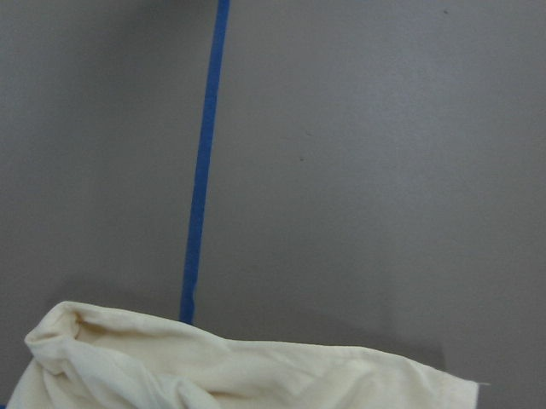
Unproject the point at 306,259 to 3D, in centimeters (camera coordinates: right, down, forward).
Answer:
(2.3, 3.9, 27.3)

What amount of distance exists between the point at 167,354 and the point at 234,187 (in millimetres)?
121

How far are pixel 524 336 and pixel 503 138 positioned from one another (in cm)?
13.9

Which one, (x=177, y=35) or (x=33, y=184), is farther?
(x=177, y=35)

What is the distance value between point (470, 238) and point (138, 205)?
236mm

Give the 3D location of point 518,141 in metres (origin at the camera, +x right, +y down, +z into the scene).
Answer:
(0.179, -0.045, 0.289)

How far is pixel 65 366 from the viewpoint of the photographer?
24.5 cm

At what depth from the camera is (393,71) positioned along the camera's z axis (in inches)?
12.19

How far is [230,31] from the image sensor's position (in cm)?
32.7

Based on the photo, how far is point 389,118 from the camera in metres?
0.30

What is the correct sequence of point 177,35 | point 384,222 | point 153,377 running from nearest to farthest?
1. point 153,377
2. point 384,222
3. point 177,35

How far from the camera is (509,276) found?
263mm

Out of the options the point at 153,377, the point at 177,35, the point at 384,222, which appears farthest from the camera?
the point at 177,35

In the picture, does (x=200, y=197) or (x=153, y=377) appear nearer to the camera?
(x=153, y=377)

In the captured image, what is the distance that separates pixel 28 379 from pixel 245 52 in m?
0.28

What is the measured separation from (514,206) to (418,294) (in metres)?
0.09

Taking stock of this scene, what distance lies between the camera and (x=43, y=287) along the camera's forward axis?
0.905ft

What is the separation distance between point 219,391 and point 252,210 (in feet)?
0.39

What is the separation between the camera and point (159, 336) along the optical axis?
0.25 m

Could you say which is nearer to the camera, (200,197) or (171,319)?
(171,319)

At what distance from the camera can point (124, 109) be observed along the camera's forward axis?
31.2cm

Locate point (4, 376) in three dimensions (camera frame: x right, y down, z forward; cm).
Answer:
(-18.1, 11.6, 26.3)

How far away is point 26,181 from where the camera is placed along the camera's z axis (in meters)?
0.30
